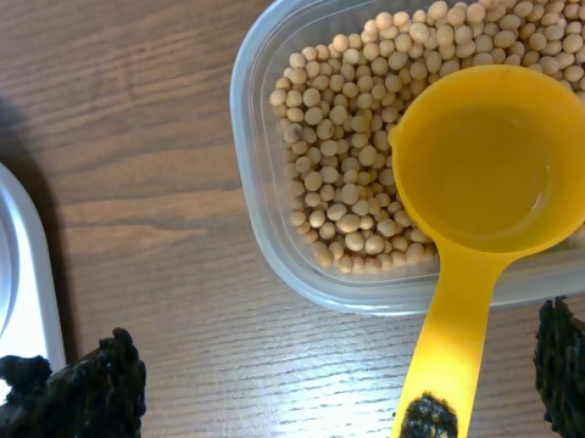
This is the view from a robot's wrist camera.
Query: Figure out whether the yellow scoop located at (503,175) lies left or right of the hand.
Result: right
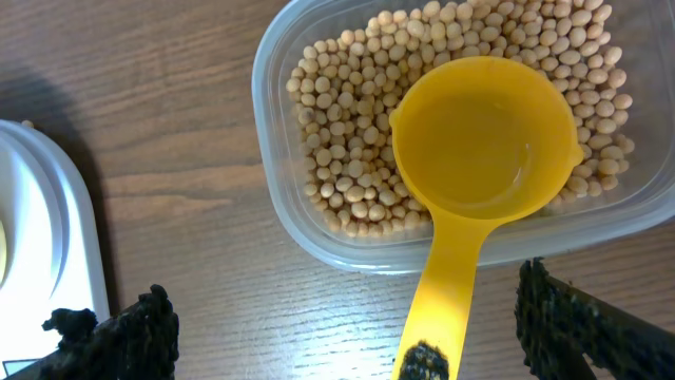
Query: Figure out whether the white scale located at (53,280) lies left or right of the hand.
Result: left
